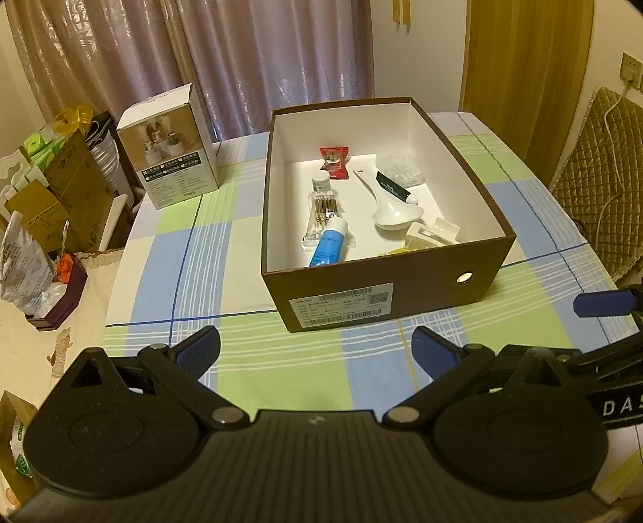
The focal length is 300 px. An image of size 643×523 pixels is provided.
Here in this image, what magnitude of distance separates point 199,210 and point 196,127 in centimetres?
14.6

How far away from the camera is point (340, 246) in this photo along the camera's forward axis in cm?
37.9

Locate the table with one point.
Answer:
(281, 374)

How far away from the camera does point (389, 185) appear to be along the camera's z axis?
0.46 metres

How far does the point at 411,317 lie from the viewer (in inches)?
13.19

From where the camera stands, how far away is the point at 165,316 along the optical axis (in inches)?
14.47

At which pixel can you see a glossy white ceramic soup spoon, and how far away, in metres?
[391, 208], 0.420 metres

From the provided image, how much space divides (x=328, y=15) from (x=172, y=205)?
118.9cm

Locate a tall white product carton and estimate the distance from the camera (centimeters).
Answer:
(170, 149), 43.3 centimeters

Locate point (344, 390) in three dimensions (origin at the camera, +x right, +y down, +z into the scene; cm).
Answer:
(3.0, 14.0, 28.9)

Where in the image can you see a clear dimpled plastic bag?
[401, 166]

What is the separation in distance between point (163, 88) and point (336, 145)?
115.5 cm

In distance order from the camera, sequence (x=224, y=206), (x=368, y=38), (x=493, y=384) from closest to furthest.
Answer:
(x=493, y=384)
(x=224, y=206)
(x=368, y=38)

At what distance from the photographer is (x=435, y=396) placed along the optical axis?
66 millimetres

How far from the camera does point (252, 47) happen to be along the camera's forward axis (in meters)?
1.16

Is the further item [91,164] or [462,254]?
[91,164]

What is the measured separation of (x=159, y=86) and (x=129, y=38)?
12.68 inches

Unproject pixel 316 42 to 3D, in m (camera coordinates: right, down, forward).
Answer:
(0.001, -1.013, 1.161)

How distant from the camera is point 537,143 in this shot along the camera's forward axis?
0.73 m

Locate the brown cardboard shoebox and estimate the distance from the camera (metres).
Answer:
(385, 278), 0.268 metres

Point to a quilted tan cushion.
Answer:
[598, 192]

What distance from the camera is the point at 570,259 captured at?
34.5 centimetres

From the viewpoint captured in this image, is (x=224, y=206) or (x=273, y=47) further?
(x=273, y=47)
